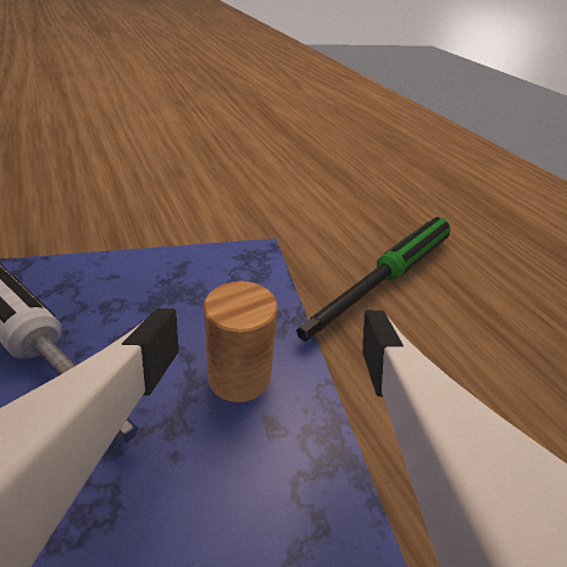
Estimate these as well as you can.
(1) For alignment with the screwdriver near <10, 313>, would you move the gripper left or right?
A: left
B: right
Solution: A
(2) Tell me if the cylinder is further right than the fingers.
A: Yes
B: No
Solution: B
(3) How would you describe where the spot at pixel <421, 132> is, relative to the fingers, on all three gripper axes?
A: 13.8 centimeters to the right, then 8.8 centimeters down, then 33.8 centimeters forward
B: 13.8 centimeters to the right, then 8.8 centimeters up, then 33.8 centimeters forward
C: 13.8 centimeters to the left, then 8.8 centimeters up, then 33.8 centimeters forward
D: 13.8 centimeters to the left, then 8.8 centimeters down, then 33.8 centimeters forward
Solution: B
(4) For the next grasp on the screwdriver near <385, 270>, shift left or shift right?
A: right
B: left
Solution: A
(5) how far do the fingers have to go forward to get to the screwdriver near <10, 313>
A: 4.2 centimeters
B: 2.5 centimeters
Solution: B
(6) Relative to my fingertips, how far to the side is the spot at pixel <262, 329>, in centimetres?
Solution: 0.3 centimeters to the left
